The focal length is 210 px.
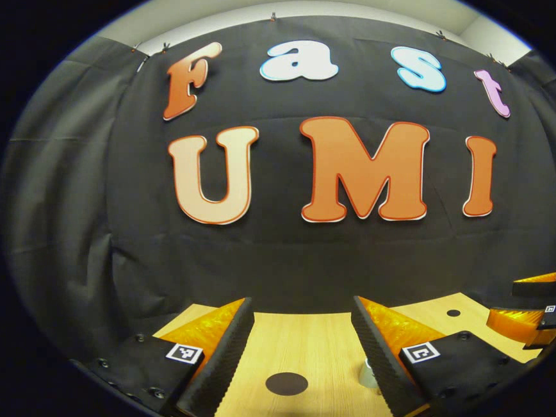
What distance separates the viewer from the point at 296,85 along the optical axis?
0.901 ft

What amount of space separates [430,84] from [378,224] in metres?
0.30

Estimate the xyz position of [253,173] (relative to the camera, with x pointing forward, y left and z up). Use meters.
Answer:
(0.311, 0.038, 0.060)

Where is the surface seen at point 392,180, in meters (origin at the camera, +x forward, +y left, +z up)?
(0.267, -0.169, 0.049)

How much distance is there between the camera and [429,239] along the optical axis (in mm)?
268

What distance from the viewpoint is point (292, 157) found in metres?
0.30

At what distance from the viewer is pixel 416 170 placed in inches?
10.04

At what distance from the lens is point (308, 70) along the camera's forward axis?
262 mm

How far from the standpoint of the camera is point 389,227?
0.28 m

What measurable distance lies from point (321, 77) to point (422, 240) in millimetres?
349

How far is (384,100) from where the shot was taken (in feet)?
0.83

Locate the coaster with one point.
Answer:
(286,383)

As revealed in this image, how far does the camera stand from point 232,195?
0.32 metres

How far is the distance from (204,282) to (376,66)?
21.69 inches

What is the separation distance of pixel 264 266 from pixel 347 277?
141 millimetres
